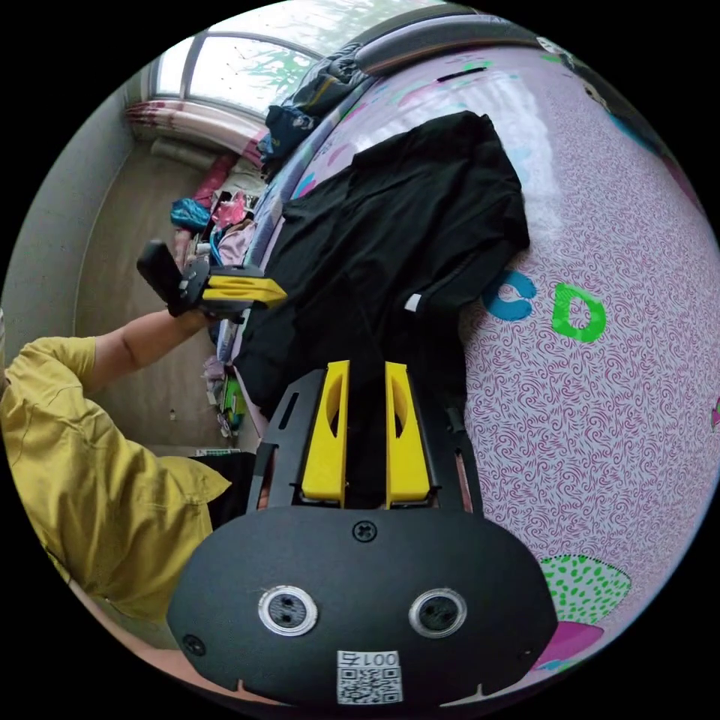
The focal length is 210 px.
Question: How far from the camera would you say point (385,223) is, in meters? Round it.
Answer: approximately 0.21 m

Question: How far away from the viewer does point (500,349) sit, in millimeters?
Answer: approximately 135 mm

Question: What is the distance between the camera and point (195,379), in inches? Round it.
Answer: approximately 90 in

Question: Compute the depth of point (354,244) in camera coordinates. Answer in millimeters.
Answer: approximately 243 mm

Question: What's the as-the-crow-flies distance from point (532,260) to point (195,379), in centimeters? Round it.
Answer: approximately 320 cm

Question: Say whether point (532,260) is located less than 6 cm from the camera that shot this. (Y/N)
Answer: N

